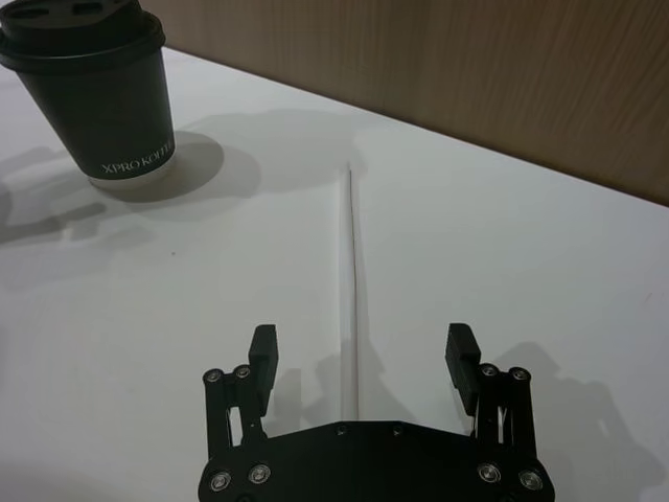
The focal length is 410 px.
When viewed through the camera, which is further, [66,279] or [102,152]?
[102,152]

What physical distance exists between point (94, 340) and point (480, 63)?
1.014ft

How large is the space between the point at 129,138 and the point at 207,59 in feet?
0.81

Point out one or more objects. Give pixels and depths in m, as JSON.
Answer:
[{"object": "white straw", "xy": [351, 273], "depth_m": 0.241}]

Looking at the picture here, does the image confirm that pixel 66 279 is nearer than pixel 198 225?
Yes

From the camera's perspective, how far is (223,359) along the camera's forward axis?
200 millimetres

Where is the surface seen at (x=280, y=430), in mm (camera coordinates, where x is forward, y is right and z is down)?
(179, -24, 79)

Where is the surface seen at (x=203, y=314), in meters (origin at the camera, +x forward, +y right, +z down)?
(0.217, -0.070, 0.033)

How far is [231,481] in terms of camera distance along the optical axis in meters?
0.10

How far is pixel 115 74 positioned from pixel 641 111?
324 millimetres

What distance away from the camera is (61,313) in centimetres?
21.3

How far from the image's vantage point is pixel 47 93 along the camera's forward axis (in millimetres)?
223

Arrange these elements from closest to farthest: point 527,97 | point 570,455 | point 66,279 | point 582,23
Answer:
1. point 570,455
2. point 66,279
3. point 582,23
4. point 527,97

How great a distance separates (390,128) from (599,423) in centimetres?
26.3

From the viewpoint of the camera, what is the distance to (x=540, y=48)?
27.6 centimetres

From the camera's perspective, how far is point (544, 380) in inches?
7.84

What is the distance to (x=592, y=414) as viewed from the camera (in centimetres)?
18.8

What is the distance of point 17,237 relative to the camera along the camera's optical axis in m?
0.25
